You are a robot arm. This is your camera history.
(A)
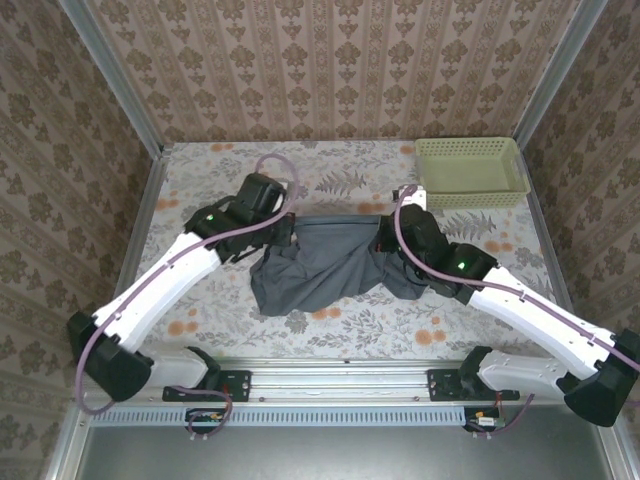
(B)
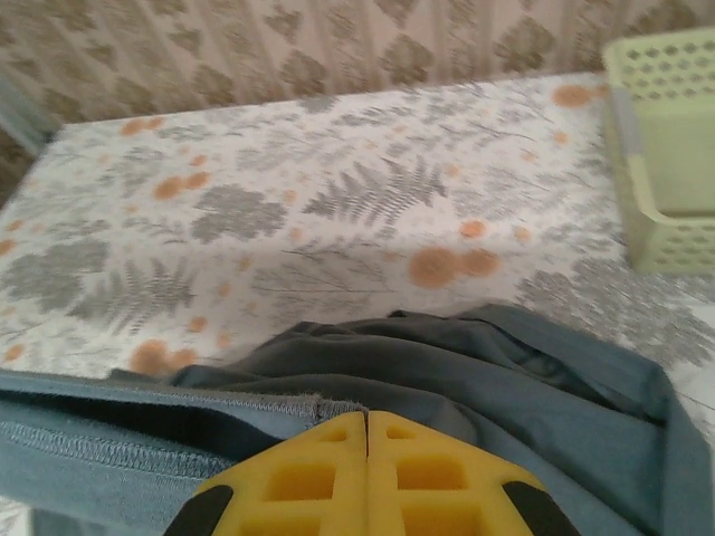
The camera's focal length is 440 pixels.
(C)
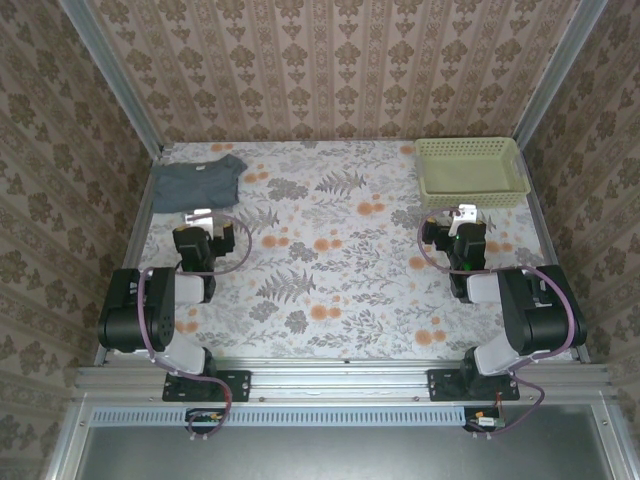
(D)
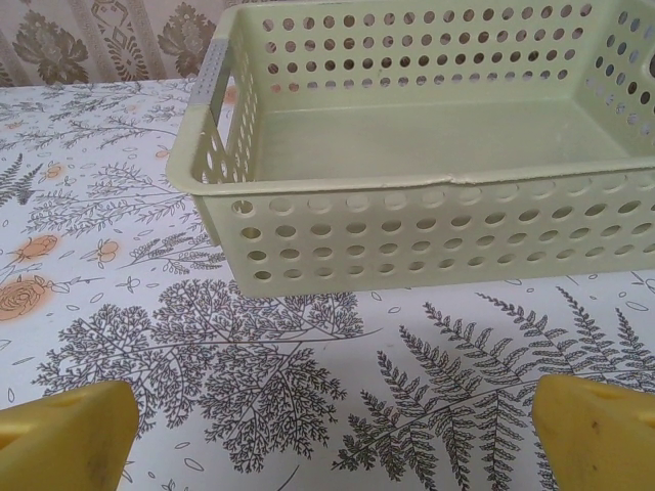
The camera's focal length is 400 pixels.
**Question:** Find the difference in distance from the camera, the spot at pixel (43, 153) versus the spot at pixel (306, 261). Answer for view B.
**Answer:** 9.3 inches

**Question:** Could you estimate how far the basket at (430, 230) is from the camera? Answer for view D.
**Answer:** 6.8 inches

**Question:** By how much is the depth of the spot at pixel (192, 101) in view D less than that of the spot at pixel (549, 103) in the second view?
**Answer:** 11.7 inches

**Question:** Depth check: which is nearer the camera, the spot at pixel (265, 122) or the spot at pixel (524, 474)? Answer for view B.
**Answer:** the spot at pixel (524, 474)

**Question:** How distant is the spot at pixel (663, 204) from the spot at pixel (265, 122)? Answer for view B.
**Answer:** 18.5 inches

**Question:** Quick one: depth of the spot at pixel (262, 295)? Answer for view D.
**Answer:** 8.2 inches

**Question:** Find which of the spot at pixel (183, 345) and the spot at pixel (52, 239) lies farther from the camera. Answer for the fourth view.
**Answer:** the spot at pixel (52, 239)

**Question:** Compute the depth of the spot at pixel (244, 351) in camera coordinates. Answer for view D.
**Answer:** 7.5 inches

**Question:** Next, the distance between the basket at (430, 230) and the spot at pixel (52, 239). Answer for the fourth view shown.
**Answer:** 8.9 inches

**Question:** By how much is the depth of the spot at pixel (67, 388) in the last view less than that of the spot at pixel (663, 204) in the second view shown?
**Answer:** 7.9 inches

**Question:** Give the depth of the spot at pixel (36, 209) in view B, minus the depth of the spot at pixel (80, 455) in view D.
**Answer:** 21.0 inches

